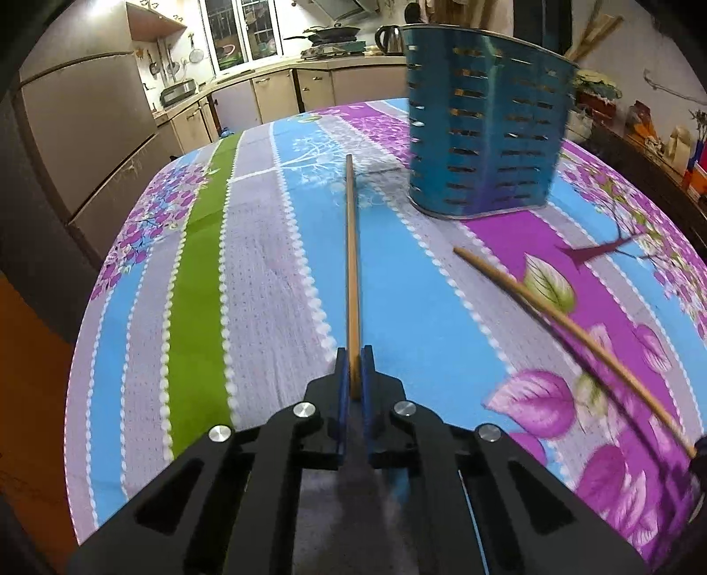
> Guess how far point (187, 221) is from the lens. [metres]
0.232 m
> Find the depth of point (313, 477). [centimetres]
9.5 cm
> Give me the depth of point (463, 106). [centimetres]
12.7 cm
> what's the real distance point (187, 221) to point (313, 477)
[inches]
10.0 in
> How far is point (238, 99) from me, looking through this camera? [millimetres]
1906 mm
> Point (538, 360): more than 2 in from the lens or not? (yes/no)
yes
